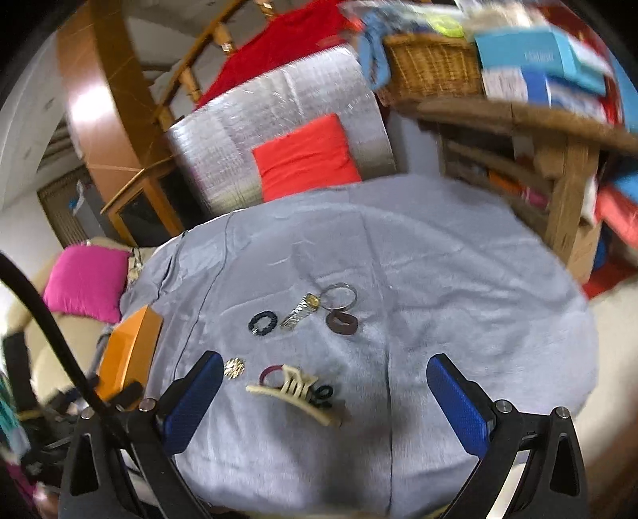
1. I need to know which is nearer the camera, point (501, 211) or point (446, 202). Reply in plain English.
point (501, 211)
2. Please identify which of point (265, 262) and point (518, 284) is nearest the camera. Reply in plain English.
Point (518, 284), it seems.
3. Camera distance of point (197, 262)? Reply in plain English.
Roughly 769 mm.
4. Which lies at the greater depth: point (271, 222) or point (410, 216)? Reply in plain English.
It's point (271, 222).
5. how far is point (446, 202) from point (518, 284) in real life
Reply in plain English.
Somewhere around 310 mm.
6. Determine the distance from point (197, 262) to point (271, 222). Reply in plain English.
roughly 296 mm
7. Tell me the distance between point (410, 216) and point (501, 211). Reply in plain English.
Best guess: 230 mm.
